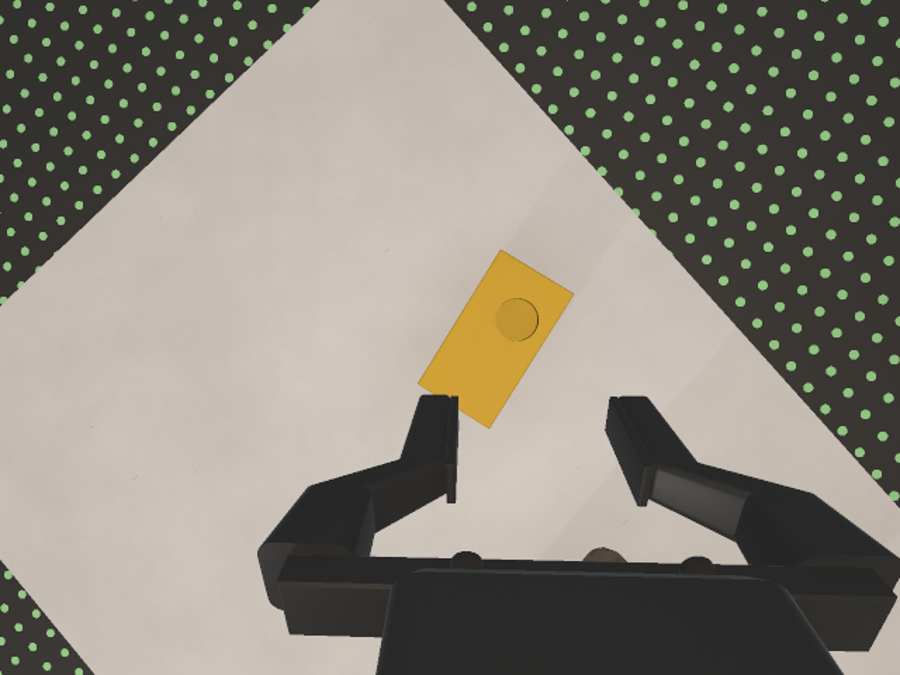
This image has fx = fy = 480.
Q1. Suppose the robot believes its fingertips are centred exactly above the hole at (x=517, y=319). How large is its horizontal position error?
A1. about 1.0 inches

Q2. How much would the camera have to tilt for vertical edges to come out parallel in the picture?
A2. about 86 deg

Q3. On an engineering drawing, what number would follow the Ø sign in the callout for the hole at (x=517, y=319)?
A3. about 0.7 inches

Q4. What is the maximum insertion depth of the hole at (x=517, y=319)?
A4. about 0.2 inches

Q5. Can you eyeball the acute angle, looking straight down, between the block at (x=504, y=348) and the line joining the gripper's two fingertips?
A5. about 58 deg

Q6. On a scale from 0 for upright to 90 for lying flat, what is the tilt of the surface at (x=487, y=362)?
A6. about 90 deg

